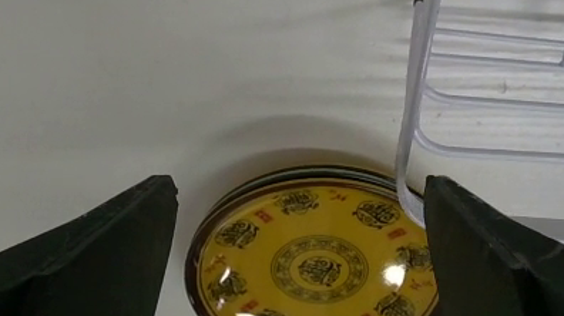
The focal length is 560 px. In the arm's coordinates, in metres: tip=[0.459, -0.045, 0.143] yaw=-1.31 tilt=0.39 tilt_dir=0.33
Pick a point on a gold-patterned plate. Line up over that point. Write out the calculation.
Gold-patterned plate: at (316, 272)
Spot straight below the gripper: (312, 33)
Gap right in the image ~ 0.000 m
Gap up in the image ~ -0.139 m
Image right, in the arm's axes = (cos(yaw), sin(yaw)) = (cos(-1.31), sin(-1.31)) = (0.258, -0.966)
Image up, in the arm's axes = (-sin(yaw), cos(yaw)) = (0.966, 0.258)
Move = gap right * image right + gap up * image up = 0.000 * (0.258, -0.966) + (-0.139) * (0.966, 0.258) = (-0.134, -0.036) m
Goal = tip + move = (0.459, -0.045) + (-0.134, -0.036) = (0.325, -0.081) m
Distance to move = sqrt((-0.134)**2 + (-0.036)**2) = 0.139 m
Lined up already (within 0.02 m)? 0.139 >= 0.02, so no
